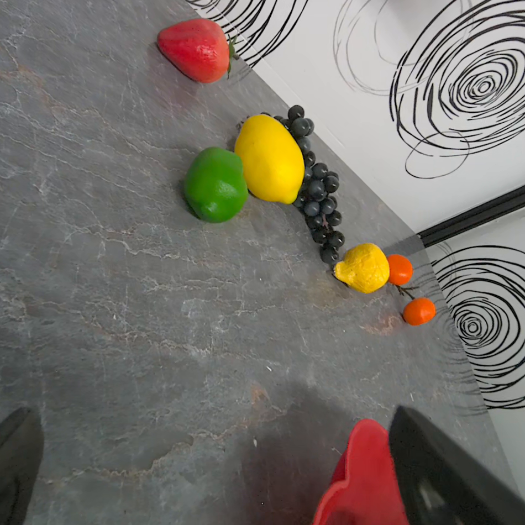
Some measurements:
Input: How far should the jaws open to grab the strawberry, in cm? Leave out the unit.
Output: 5.8
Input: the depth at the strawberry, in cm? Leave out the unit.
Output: 36.6
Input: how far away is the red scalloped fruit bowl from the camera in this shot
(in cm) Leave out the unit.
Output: 27.3
